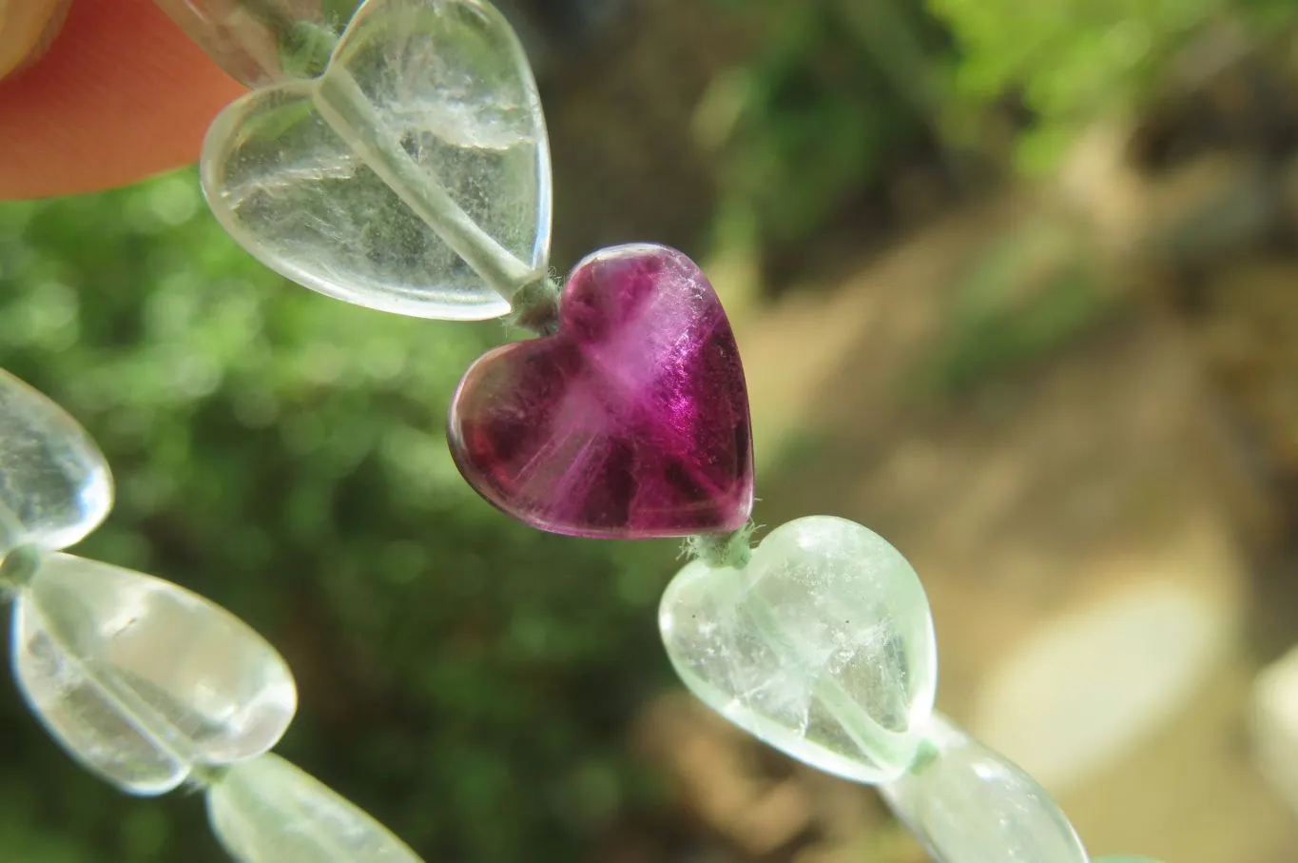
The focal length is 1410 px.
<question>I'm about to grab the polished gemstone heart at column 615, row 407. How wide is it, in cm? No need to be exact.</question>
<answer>1 cm</answer>
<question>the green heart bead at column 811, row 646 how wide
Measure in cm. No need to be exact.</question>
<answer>1 cm</answer>
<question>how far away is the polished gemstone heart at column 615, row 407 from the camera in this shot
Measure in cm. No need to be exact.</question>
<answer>5 cm</answer>
